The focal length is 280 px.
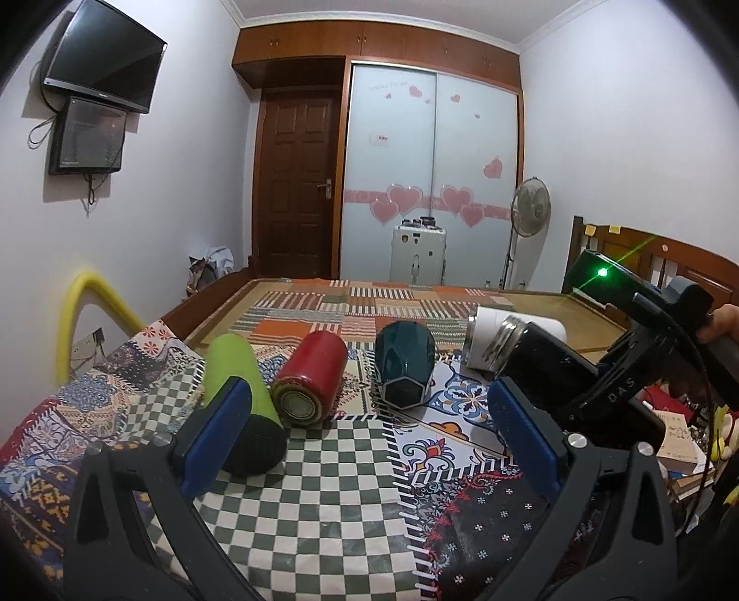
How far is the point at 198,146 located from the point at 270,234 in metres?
1.30

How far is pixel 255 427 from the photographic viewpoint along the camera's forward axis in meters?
0.17

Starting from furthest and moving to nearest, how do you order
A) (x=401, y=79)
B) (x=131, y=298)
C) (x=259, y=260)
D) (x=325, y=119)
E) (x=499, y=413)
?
(x=259, y=260)
(x=325, y=119)
(x=401, y=79)
(x=131, y=298)
(x=499, y=413)

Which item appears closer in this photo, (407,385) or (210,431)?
(210,431)

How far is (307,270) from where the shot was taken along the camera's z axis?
2.88 metres

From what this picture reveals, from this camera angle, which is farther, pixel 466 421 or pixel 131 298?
pixel 131 298

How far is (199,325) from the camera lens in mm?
817

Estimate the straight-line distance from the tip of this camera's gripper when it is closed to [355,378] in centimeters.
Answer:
22.1

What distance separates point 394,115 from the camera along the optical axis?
192.1 cm

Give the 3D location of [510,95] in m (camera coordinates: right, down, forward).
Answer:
(1.257, -1.818, 1.823)

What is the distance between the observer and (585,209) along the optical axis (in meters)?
1.35

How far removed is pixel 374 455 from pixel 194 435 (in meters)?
0.19

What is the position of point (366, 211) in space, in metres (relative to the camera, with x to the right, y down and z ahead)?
(-0.022, -0.683, 2.170)

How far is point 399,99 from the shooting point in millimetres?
1872

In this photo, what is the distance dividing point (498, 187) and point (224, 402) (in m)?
2.52

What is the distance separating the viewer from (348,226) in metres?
2.20

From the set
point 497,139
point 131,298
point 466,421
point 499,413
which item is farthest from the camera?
point 497,139

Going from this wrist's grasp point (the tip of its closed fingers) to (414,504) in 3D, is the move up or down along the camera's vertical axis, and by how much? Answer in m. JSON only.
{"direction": "down", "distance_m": 0.117}

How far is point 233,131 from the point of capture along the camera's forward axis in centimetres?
206.5

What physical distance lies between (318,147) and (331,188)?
0.46m

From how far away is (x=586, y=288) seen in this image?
158 millimetres

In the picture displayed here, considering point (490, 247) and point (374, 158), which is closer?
point (374, 158)

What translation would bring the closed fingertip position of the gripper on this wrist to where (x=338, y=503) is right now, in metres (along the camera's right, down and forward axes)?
(-0.023, 0.115, 0.036)

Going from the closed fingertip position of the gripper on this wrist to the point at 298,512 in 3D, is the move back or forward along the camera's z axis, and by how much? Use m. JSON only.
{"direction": "forward", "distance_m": 0.024}

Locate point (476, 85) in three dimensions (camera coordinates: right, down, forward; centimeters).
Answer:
(91.8, -182.7, 180.8)

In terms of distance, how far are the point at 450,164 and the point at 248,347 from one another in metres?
2.23

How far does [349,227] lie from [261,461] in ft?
7.01
